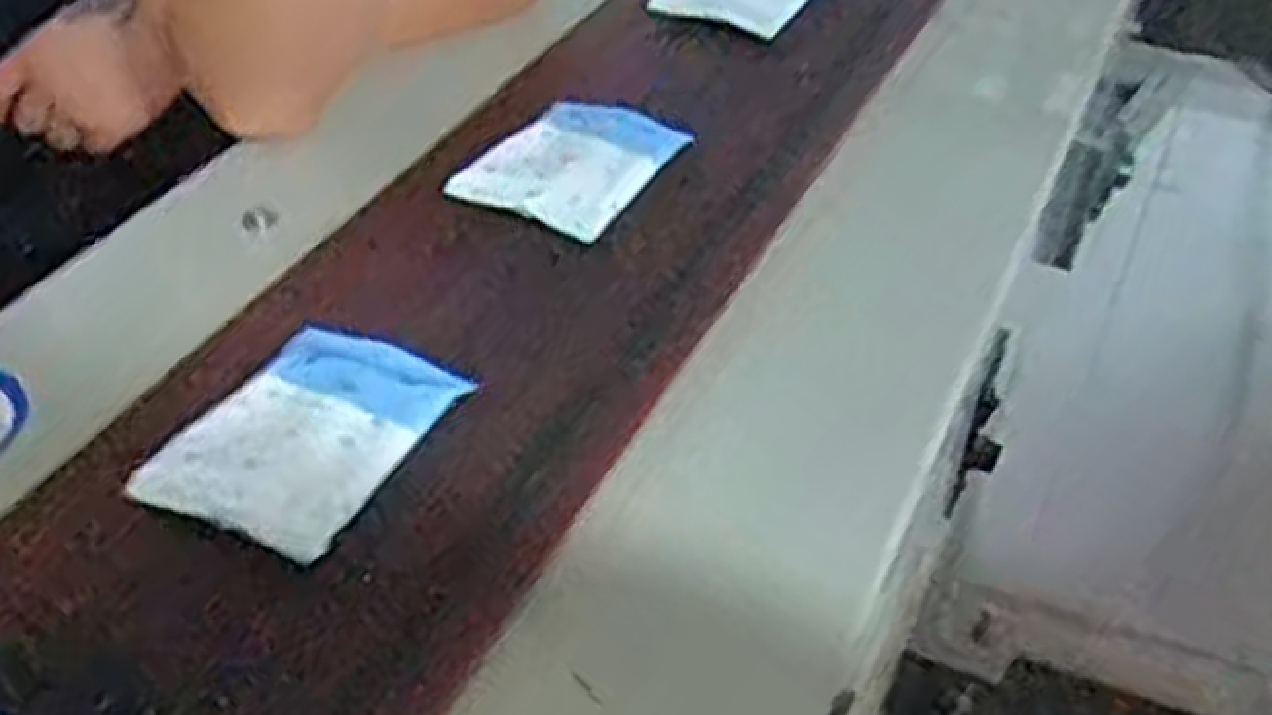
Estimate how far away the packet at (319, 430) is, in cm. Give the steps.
Opposite edges: (123, 490), (474, 383)
Real size ≈ 15.3 cm
Size in pixels = sqrt((474 - 123)^2 + (490 - 383)^2) = 367 px
Focal length ≈ 1480 px
Distance from the camera = focal length * real size / size in pixels = 1480 * 15.3 / 367 = 61.7 cm
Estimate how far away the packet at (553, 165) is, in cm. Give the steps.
Opposite edges: (443, 192), (692, 137)
Real size ≈ 13.8 cm
Size in pixels = sqrt((692 - 443)^2 + (192 - 137)^2) = 255 px
Distance from the camera = focal length * real size / size in pixels = 1480 * 13.8 / 255 = 80.1 cm
